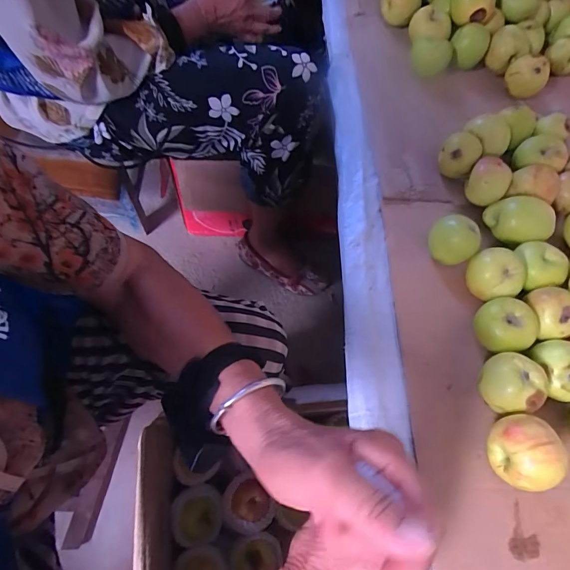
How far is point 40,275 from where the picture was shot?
27.8 centimetres

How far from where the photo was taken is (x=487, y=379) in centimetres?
41.0

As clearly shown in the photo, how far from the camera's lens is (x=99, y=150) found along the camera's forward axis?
0.67m

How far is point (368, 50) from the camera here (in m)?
0.81

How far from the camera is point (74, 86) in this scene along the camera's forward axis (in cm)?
51.5

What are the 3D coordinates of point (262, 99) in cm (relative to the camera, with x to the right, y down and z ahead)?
(-3.4, -27.4, 58.1)

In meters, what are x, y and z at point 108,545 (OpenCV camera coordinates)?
(-0.309, 0.457, 0.691)

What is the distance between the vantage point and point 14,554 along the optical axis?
36.9cm

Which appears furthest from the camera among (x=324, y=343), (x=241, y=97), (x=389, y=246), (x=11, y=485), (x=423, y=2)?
(x=324, y=343)

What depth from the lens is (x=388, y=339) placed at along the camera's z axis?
17.38 inches

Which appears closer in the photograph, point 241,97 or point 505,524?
point 505,524

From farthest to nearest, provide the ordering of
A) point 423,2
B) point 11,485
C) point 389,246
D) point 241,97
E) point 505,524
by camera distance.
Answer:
point 423,2, point 241,97, point 389,246, point 505,524, point 11,485

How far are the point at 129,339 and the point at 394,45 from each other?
2.388 feet

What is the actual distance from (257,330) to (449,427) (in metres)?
0.23

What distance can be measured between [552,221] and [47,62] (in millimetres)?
659

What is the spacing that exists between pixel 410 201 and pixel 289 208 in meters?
0.28

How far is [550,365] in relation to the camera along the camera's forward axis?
41.0cm

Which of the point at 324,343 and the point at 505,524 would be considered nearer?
the point at 505,524

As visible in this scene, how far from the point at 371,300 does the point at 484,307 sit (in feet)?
0.41

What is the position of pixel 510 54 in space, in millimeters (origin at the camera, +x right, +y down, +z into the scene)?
(382, -391, 666)

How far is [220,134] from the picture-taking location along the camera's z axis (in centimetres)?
66.9

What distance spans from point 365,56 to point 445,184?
1.440 feet

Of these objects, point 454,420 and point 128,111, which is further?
point 128,111
